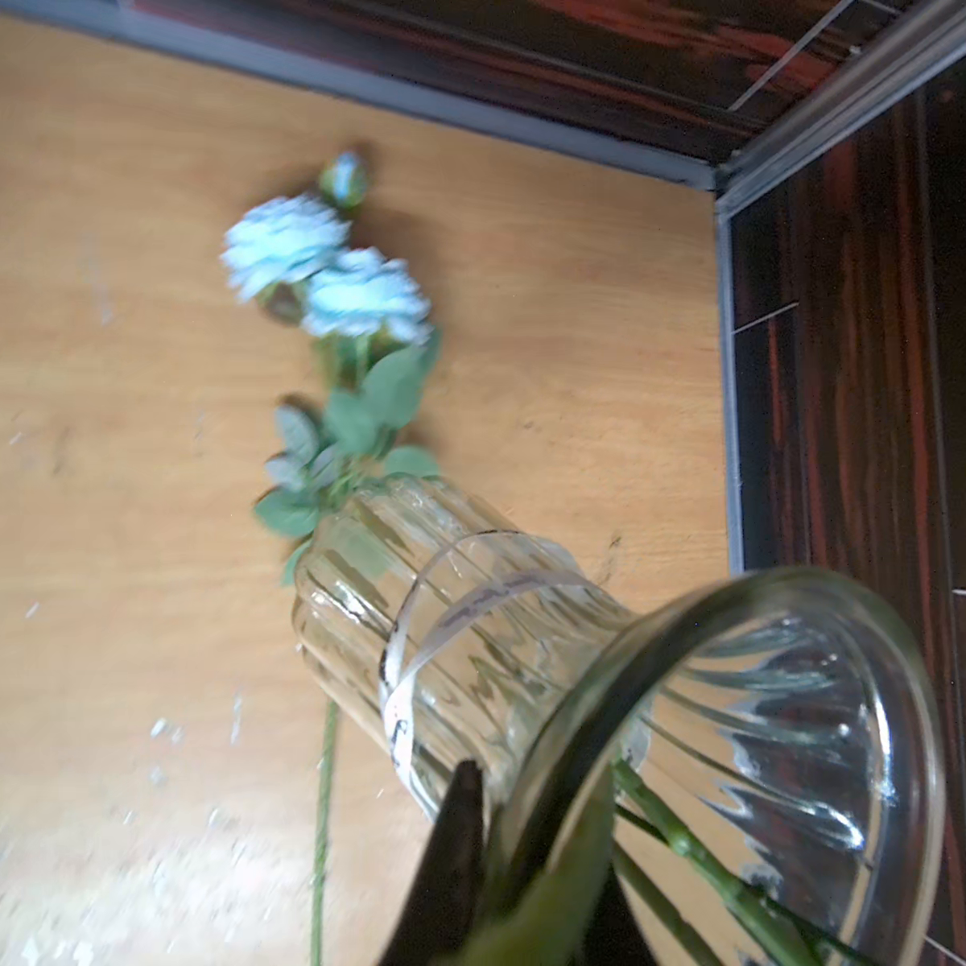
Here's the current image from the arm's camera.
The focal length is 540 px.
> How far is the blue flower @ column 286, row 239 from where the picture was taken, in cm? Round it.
31
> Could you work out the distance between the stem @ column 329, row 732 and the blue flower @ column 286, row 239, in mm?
286
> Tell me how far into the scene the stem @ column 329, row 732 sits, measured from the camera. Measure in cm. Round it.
35
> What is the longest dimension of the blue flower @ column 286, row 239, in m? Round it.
0.07
